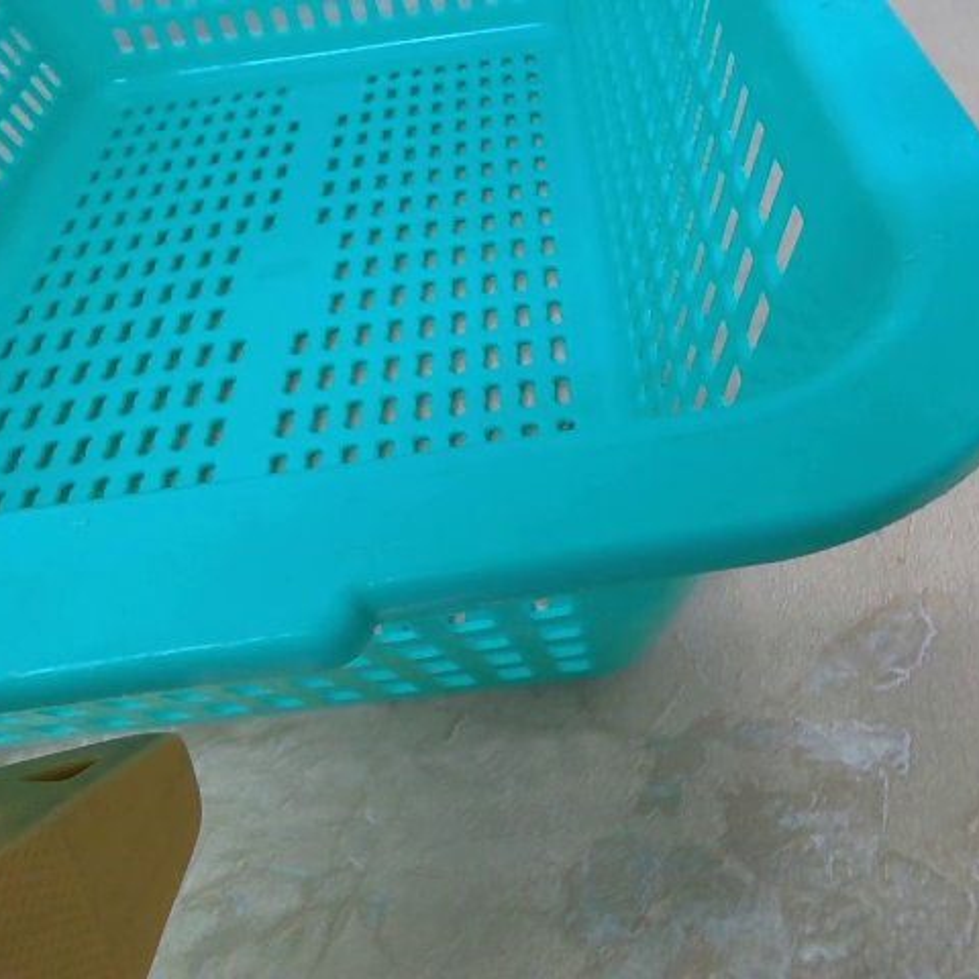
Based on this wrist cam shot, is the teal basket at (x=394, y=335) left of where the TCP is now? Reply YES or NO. YES
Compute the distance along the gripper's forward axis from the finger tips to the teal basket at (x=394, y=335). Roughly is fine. Approximately 6 in
